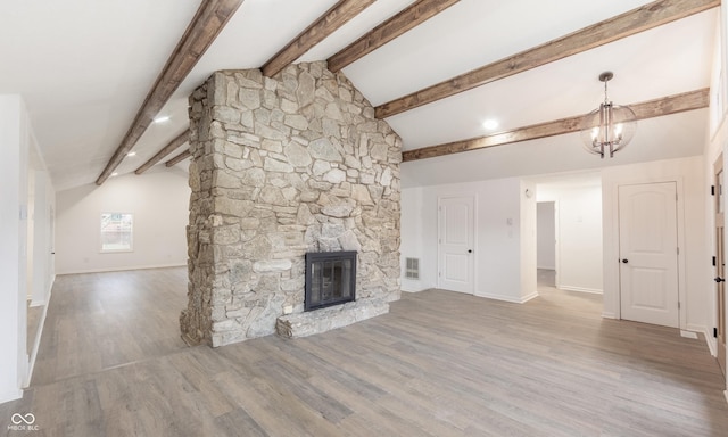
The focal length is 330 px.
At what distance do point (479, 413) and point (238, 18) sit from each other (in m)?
3.56

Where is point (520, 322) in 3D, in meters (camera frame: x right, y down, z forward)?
(2.22, 1.48, 4.65)

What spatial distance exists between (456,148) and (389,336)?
3.26 m

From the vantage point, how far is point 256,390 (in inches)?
104

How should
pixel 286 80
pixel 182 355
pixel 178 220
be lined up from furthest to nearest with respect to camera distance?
pixel 178 220
pixel 286 80
pixel 182 355

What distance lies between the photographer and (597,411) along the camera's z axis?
240 cm

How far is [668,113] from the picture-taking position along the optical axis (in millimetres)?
3639

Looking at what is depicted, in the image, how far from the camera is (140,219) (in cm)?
1052

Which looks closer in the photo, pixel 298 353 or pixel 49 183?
pixel 298 353

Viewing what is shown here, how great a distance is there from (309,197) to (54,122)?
2818 millimetres

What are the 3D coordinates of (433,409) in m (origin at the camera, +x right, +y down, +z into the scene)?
(0.51, 1.40, 2.40)

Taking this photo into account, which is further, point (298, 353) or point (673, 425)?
point (298, 353)

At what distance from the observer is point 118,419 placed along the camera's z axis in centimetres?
226

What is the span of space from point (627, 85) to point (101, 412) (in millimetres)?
5757

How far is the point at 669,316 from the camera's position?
4.51 meters

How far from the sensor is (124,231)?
10312mm

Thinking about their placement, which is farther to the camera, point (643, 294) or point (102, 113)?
point (643, 294)

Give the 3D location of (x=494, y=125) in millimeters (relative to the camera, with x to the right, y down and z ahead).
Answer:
(1933, -1376, 4859)

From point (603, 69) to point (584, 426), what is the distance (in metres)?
3.49

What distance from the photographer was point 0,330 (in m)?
2.45

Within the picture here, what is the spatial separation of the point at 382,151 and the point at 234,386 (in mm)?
4080

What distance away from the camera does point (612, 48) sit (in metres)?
3.32

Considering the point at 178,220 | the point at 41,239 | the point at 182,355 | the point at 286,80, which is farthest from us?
the point at 178,220
